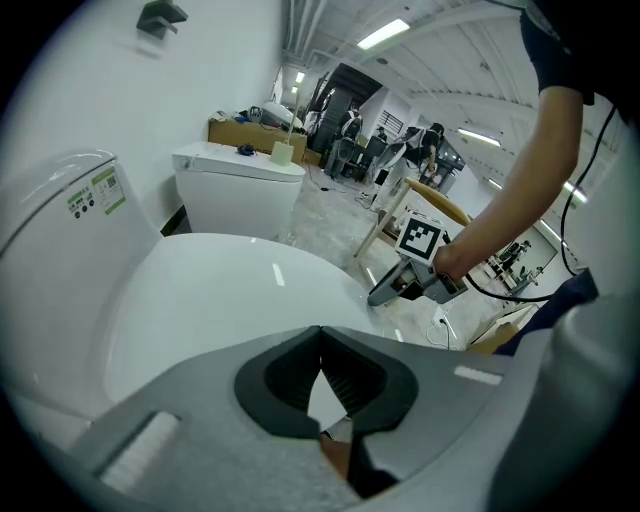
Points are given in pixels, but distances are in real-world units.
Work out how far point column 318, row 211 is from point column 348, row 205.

About 699mm

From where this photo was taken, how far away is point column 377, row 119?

About 3158mm

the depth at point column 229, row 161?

About 551mm

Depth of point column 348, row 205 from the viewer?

About 2116mm

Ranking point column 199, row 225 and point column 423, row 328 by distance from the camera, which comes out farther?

Point column 423, row 328

